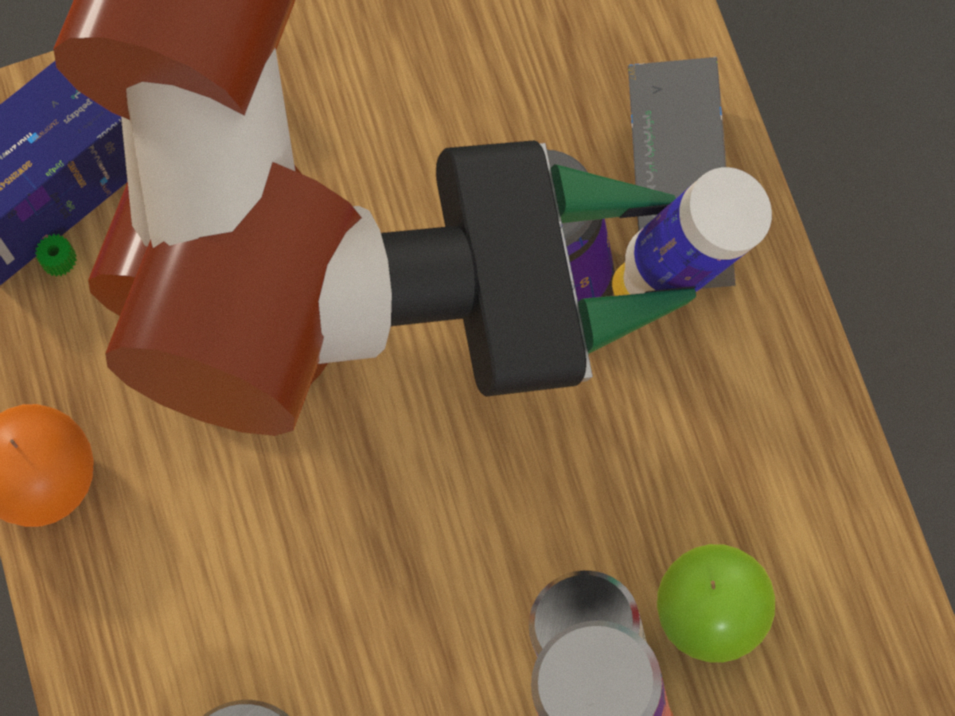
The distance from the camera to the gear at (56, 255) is 1.88 m.
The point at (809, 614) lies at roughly 1.74 m from the camera.
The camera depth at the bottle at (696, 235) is 1.43 m.
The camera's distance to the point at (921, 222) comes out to 2.54 m.
